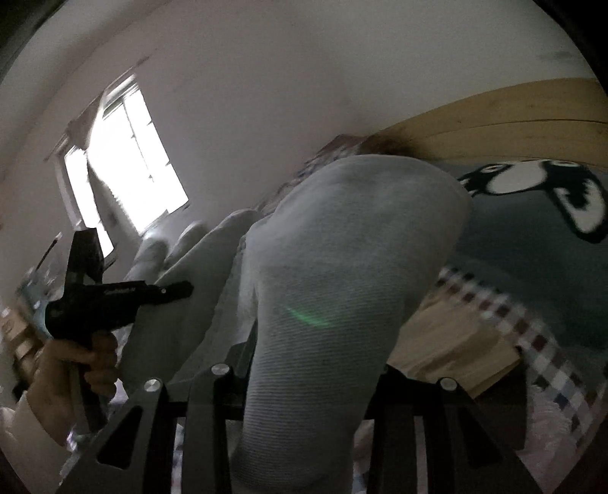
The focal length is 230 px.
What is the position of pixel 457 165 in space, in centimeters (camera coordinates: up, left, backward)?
(31.8, -50.9, -58.1)

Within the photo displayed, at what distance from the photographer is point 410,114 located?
2.524 feet

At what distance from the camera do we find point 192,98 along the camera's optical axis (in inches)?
41.67

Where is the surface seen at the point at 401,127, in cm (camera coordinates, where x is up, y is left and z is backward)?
(59.6, -44.4, -82.8)

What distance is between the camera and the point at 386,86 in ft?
2.58

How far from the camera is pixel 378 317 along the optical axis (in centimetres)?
7.3

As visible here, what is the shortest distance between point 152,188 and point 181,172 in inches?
12.37

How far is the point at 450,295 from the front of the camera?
1.280 ft

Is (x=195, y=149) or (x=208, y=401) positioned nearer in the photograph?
(x=208, y=401)

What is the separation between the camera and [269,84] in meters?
1.10

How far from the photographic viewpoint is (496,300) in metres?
0.29

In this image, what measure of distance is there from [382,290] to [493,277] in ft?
1.23

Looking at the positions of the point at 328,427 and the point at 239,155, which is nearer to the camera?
the point at 328,427

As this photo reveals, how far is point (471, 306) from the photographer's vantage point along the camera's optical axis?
0.33 m

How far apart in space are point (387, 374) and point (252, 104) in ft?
4.84

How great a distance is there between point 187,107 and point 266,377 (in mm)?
1567

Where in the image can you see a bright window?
[122,163]
